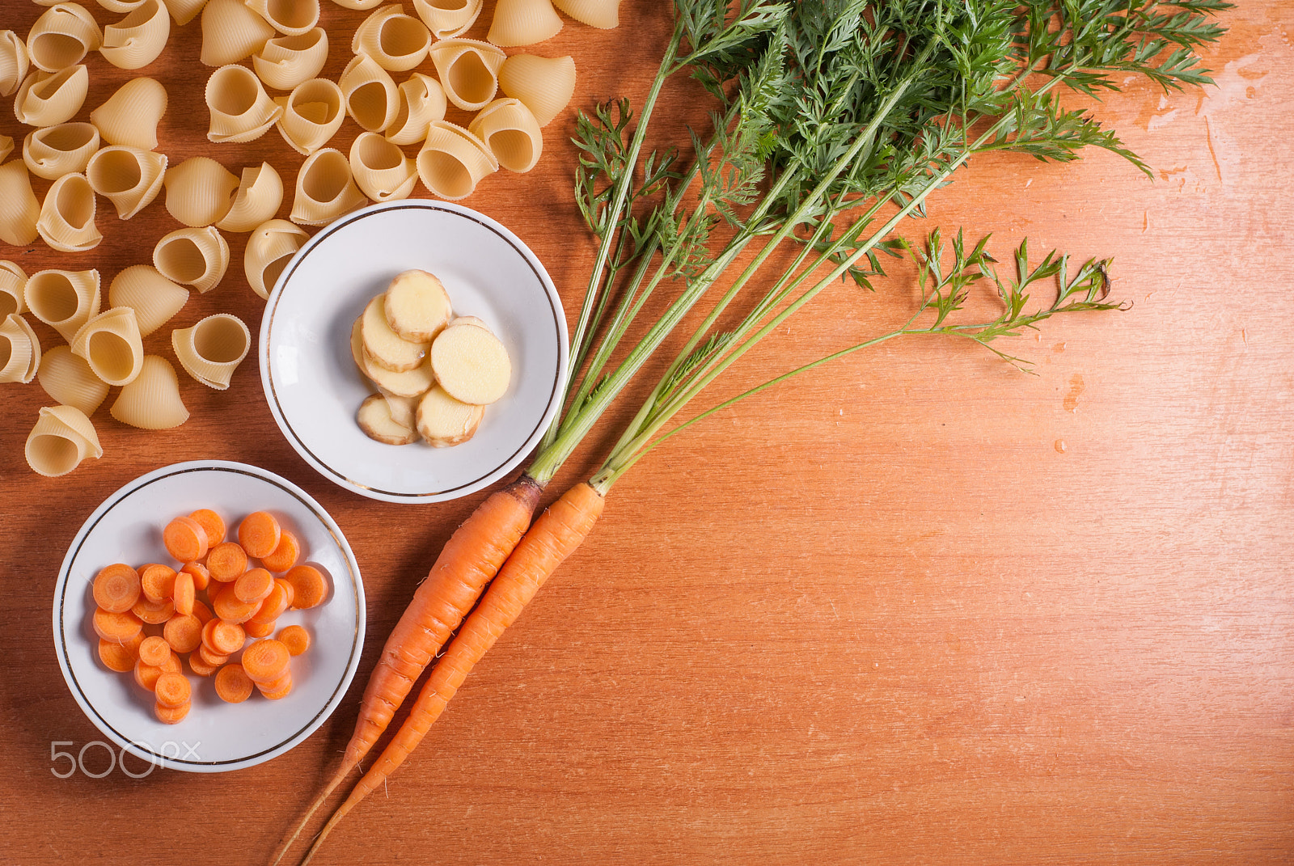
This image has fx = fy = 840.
Q1. the dried pasta shell at pixel (x=127, y=178), width
(in cm) No need to be exact.
A1. approx. 3 centimetres

Q2. How long is the whole carrot at pixel (x=483, y=628) in reality (cm)? No need to be exact.
A2. approx. 21 centimetres

Q3. How wide must the gripper open to fit around the ginger slice at pixel (x=470, y=364) (cm)? No need to be exact.
A3. approx. 4 centimetres

Q4. Before the grasp: does the white ceramic plate at pixel (x=207, y=715) fit within a 23 centimetres grip aperture?
A4. yes

